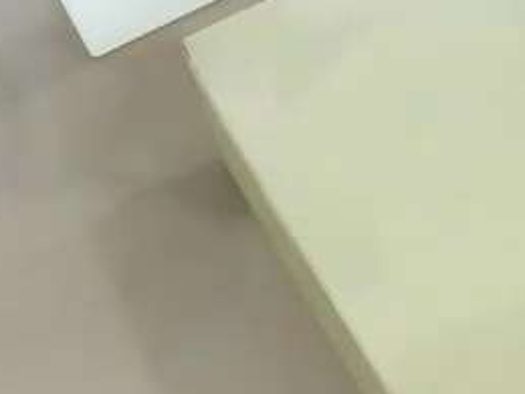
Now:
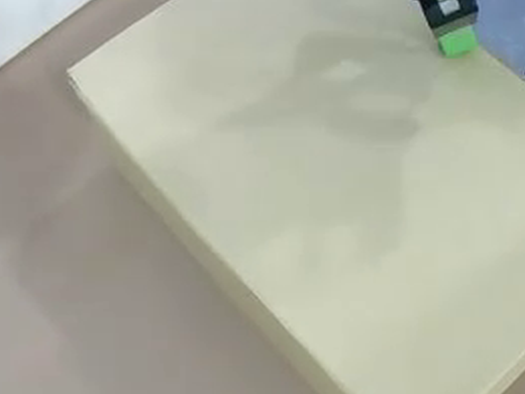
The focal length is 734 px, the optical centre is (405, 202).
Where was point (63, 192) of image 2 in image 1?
[162, 172]
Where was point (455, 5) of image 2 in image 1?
moved
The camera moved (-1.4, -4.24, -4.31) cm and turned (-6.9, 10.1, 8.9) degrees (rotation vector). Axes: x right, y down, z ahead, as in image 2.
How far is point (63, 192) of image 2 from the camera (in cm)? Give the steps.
Match in image 1: (162, 172)
Lens distortion: too large to triangulate
Depth ≈ 54.9 cm
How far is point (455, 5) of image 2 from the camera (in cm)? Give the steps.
Match in image 1: it moved, so can't triangulate
Depth ≈ 35.7 cm
